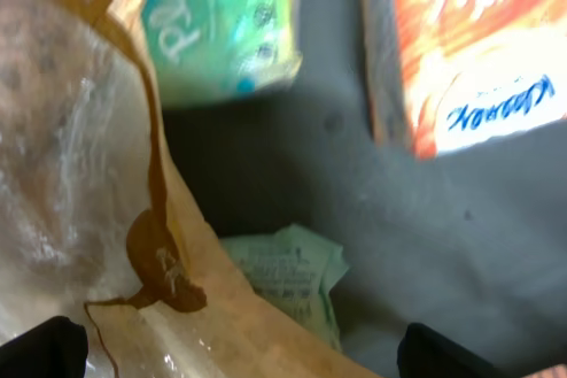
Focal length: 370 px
- how much sideways and how much vertical for the gripper to target the orange snack bag at x=495, y=56
a: right: 2.7 in, down: 2.6 in
b: right: 2.7 in, up: 2.6 in
c: left: 2.7 in, down: 2.6 in
d: left: 2.7 in, up: 2.6 in
- b: right: 2.7 in, up: 2.6 in
- How far ahead of your fingertips is the orange snack bag at x=495, y=56, counting only the way the gripper faces?
a: 0.9 in
b: 2.1 in
c: 1.4 in
d: 3.1 in
- c: 1.4 in
